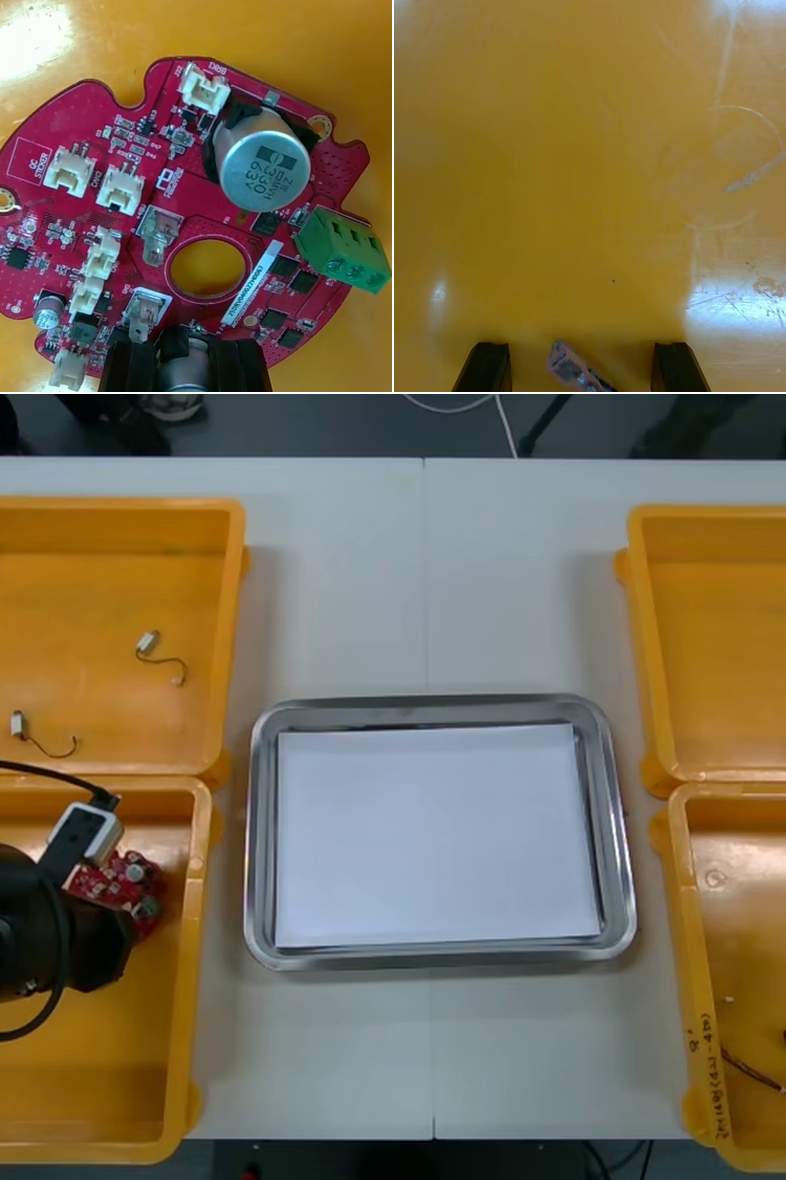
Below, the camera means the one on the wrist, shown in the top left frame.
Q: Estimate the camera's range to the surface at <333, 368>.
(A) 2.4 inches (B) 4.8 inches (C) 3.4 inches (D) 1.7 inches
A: (B) 4.8 inches
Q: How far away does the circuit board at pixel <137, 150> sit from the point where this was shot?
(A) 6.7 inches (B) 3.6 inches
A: (B) 3.6 inches
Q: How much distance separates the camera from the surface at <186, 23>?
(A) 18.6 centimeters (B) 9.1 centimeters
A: (B) 9.1 centimeters
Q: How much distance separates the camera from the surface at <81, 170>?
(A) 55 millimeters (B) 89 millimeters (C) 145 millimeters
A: (B) 89 millimeters
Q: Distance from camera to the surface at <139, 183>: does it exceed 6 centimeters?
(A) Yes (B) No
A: (A) Yes
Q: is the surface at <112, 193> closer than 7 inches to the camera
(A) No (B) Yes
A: (B) Yes
